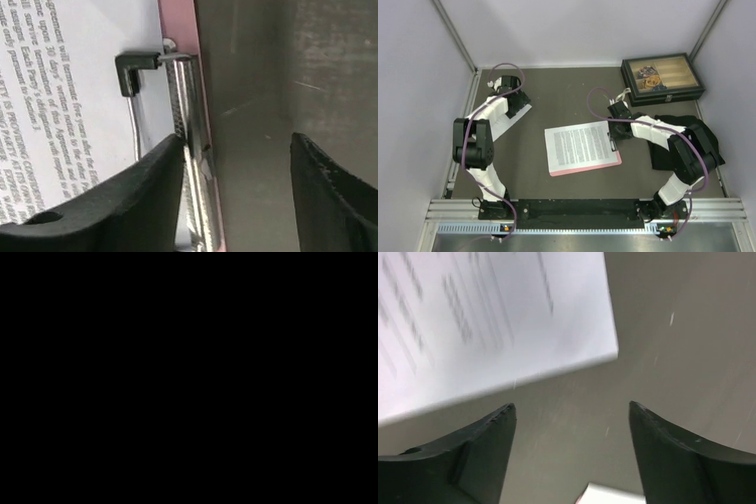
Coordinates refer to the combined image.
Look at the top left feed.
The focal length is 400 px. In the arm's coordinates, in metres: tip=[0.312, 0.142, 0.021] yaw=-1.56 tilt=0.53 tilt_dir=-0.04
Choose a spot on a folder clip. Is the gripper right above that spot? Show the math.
Folder clip: at (189, 147)
Going straight down, the gripper lands at: (236, 134)
Offset right in the image ≈ -0.019 m
Offset up in the image ≈ -0.003 m
Image right, in the arm's axes = (cos(yaw), sin(yaw)) = (cos(-1.56), sin(-1.56)) = (0.011, -1.000)
Image up, in the arm's axes = (-sin(yaw), cos(yaw)) = (1.000, 0.011)
Move = offset right × image right + offset up × image up = -0.019 × (0.011, -1.000) + (-0.003) × (1.000, 0.011) = (-0.003, 0.019) m
New position = tip + move = (0.312, 0.142) + (-0.003, 0.019) = (0.309, 0.161) m
Distance to move = √((-0.003)² + 0.019²) = 0.019 m
Lined up (within 0.02 m)? 0.019 < 0.02, so yes
